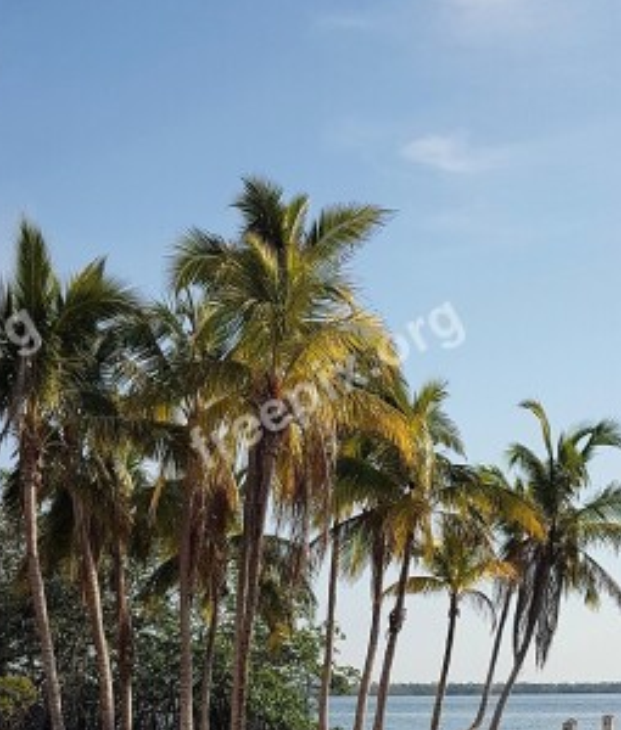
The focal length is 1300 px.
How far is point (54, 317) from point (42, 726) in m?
33.2

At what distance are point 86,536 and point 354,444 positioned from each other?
898 centimetres

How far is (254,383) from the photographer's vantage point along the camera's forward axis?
1061 inches

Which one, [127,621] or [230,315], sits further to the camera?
[127,621]

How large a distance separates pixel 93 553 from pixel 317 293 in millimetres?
11101

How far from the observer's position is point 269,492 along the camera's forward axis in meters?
27.5

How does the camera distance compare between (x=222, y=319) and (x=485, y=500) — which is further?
(x=485, y=500)

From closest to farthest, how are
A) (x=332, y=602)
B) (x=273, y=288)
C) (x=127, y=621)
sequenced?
1. (x=273, y=288)
2. (x=127, y=621)
3. (x=332, y=602)

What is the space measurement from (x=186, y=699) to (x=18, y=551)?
73.9 ft

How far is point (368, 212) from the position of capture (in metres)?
28.5

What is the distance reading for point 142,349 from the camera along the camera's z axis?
1282 inches

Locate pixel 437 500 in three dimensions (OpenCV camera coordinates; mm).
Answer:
(3919, 4181, 40006)

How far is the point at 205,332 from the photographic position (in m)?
30.5

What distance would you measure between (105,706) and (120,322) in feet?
30.8

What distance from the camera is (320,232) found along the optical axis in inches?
1117

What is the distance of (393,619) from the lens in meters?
39.9

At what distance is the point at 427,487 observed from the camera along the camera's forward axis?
1415 inches

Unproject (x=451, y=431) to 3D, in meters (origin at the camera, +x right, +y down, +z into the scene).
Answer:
(4.41, 2.09, 40.42)

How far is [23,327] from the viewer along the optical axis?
94.4ft

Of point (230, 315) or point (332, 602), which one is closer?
point (230, 315)

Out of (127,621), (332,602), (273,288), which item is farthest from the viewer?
(332,602)

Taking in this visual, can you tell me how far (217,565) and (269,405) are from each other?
917 centimetres

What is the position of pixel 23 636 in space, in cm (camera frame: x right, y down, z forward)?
(-1176, 1113, 5342)
